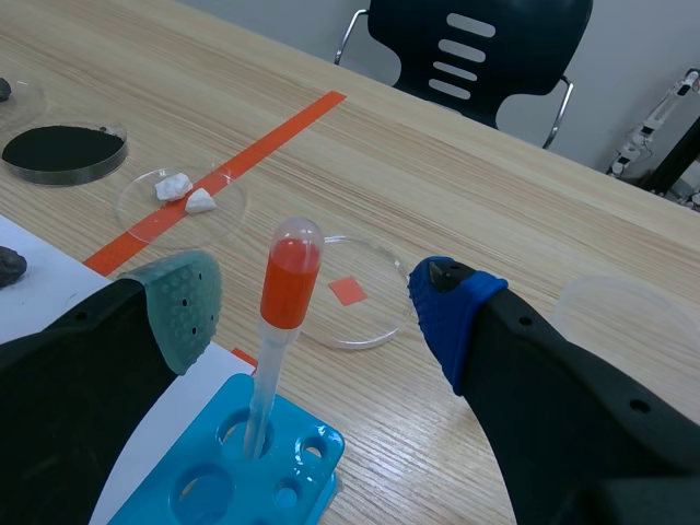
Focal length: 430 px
camera to the dropper located at (289, 283) distance pls
[metres] A rough figure will do.
0.10 meters
What's the depth to the blue test-tube rack located at (234, 476) in metres? A rough figure will do.
0.14 meters
I need the actual distance from the blue test-tube rack located at (234, 476) to the dropper located at (289, 283), not the on-screen one. [metres] A rough figure will do.
0.08 meters
Depth to point (314, 430), please. [metres] A rough figure will do.
0.15 meters
Quick one: how much further out is point (407, 459) than point (550, 492) in metres? A rough figure will do.
0.14 meters
Please tell me the depth of point (354, 197) as seen from the camera. [metres] A rough figure will do.
0.36 meters
